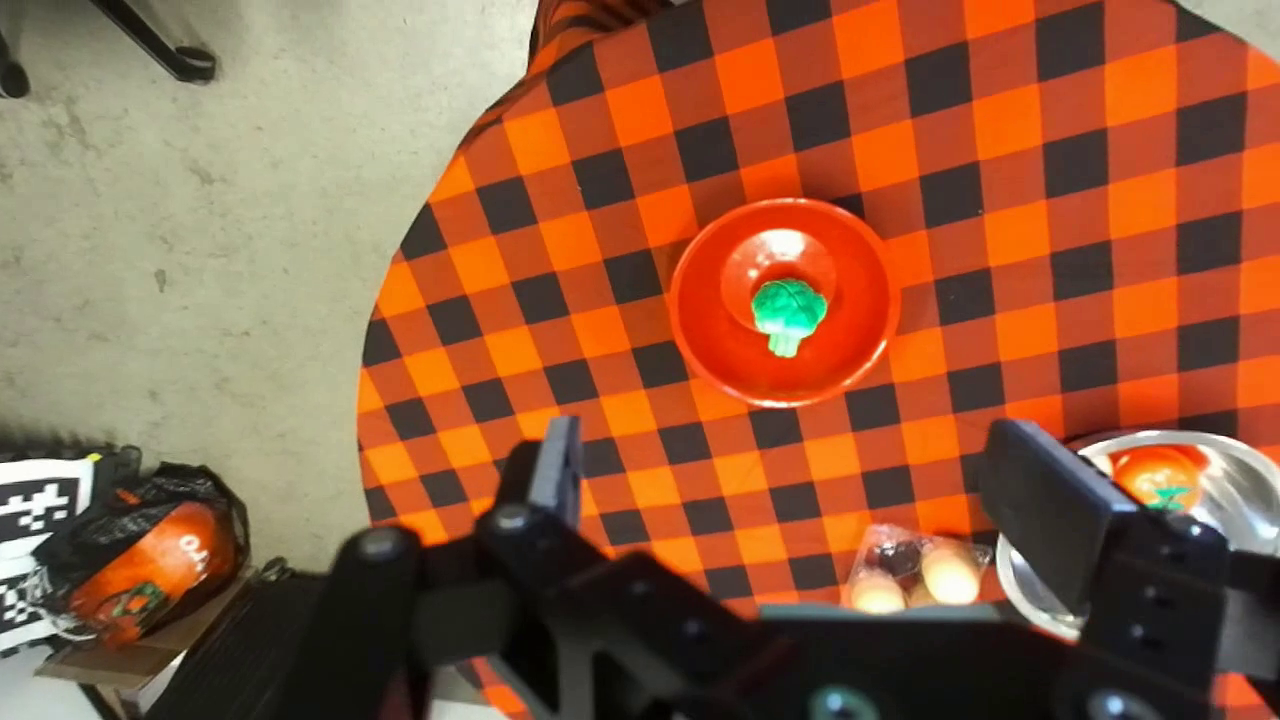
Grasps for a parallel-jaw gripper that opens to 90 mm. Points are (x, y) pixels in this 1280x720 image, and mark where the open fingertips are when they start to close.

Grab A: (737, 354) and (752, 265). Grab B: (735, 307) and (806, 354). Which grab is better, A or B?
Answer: B

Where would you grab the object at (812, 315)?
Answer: [[741, 313], [839, 310]]

